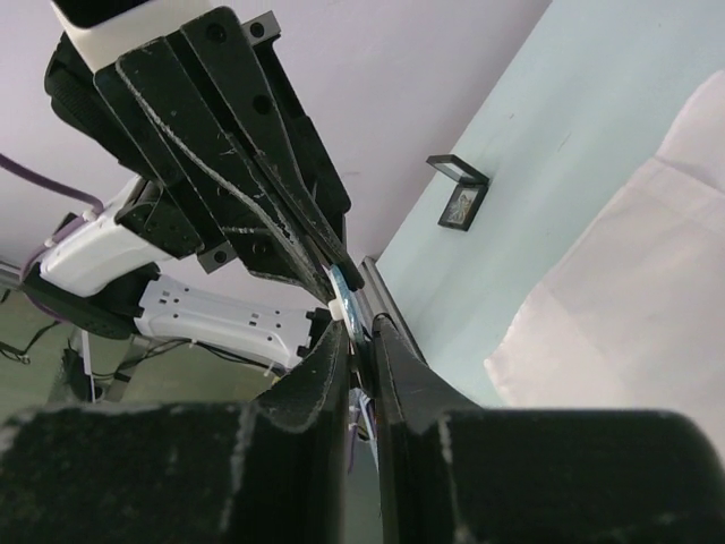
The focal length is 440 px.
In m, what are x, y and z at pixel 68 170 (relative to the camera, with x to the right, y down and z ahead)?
(-0.462, -0.160, 0.677)

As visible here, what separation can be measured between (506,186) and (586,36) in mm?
212

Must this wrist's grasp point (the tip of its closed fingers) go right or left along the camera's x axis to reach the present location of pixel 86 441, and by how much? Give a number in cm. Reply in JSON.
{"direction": "left", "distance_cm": 2.0}

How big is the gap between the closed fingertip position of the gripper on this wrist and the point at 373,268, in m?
0.66

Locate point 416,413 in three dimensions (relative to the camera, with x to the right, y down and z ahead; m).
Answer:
(0.008, 0.023, 0.072)

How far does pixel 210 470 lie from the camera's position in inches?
1.27

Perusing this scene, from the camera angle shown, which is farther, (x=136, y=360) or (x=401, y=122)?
(x=136, y=360)

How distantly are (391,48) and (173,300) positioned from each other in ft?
1.61

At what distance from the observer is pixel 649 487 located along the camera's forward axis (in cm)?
3.1

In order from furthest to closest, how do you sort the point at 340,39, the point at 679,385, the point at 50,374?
1. the point at 50,374
2. the point at 340,39
3. the point at 679,385

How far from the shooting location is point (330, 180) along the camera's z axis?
0.666 ft

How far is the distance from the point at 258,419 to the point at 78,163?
0.79 m

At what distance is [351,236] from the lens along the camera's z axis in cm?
82.7

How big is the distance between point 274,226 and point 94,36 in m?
0.10

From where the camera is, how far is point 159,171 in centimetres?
18.4

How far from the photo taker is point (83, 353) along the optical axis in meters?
0.72

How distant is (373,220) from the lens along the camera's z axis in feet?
2.68

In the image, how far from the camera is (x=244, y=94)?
0.535ft

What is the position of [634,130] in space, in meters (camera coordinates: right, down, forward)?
(0.259, -0.139, 0.424)

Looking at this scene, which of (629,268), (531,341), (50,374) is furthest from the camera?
(50,374)

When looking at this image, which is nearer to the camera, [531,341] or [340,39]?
[531,341]

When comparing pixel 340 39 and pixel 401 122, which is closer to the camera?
pixel 340 39

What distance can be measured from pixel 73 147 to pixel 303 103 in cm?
35.2

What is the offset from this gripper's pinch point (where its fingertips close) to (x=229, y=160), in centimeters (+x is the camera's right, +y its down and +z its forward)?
(-4.8, -5.8, 0.8)

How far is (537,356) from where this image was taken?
1.347 ft

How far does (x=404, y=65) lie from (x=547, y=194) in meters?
0.34

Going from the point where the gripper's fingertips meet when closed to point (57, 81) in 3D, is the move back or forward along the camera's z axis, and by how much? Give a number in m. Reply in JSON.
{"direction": "forward", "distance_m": 0.074}
